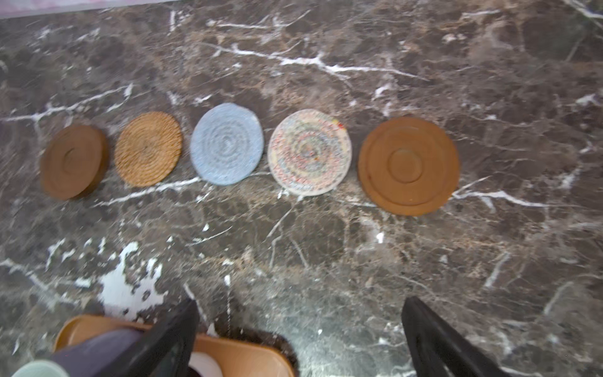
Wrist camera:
### Report the depth value at the brown wooden coaster at pixel [73, 161]. Give it in centimetres. A rough figure will do. Return JSON.
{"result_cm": 32}

### Does the camera see the spot at pixel [420, 321] from a shorter distance than the spot at pixel [192, 180]? Return JSON.
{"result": true}

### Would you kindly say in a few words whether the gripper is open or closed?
It is open

### distance camera the spot at pixel [167, 84]
Give it in centimetres. A rough figure will do. Return JSON.
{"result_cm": 33}

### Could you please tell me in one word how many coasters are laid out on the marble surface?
Five

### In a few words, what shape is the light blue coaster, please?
Round and flat

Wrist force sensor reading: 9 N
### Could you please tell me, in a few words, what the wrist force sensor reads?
9 N

### Tell me how far into the scene the veined marble tabletop at pixel [326, 261] sits, measured from the camera. Give it in centimetres. A rough figure will do. Return JSON.
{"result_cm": 25}

